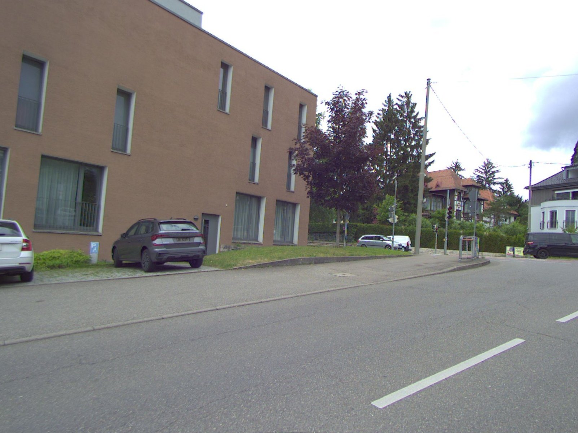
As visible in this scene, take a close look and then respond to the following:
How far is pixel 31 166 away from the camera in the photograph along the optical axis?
41.2 feet

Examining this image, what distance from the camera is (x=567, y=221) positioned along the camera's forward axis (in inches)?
1723

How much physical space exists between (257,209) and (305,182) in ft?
11.4

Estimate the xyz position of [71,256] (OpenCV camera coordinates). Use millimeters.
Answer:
(-7485, 1339, 12413)

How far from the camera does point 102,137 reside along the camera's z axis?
46.8ft

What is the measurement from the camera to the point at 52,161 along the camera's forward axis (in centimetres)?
1352

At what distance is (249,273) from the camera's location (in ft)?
32.7

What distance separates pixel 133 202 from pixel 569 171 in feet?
195

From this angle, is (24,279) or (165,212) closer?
(24,279)

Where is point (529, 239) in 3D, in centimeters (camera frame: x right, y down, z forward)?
(1760, 159, 2568)

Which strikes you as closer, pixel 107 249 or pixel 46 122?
pixel 46 122

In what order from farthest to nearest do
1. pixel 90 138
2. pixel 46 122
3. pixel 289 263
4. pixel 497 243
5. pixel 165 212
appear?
pixel 497 243 → pixel 165 212 → pixel 90 138 → pixel 46 122 → pixel 289 263

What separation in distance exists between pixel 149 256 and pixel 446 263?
407 inches

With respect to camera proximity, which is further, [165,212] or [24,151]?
[165,212]

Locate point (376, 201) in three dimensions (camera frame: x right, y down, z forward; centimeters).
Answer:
(1293, -208, 5214)

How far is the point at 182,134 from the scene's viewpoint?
1688 centimetres

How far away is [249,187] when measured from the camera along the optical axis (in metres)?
20.0

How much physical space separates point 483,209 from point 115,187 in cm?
7488

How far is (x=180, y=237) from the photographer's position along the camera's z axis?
34.9 feet

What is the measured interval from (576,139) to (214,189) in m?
88.7

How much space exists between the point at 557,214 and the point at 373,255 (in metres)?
45.5

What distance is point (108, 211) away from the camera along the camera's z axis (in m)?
14.5

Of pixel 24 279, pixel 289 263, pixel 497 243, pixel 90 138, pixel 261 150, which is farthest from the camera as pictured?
pixel 497 243
